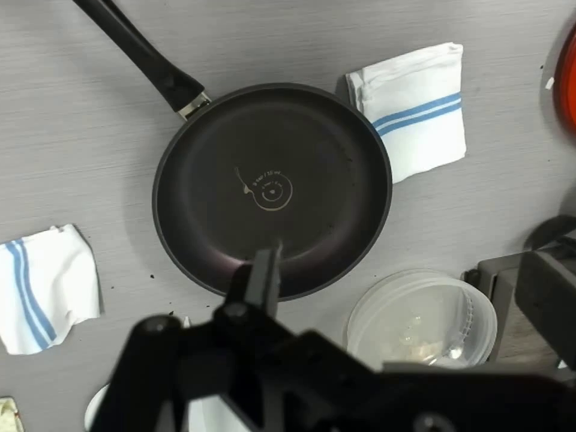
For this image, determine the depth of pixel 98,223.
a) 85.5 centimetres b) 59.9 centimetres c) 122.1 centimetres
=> b
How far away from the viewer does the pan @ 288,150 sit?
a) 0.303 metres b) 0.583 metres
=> b
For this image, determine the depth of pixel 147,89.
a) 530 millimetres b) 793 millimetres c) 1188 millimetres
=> a
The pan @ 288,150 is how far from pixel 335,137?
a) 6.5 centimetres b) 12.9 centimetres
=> a
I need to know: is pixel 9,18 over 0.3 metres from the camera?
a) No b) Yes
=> b
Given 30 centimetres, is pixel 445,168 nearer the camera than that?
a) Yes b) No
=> b
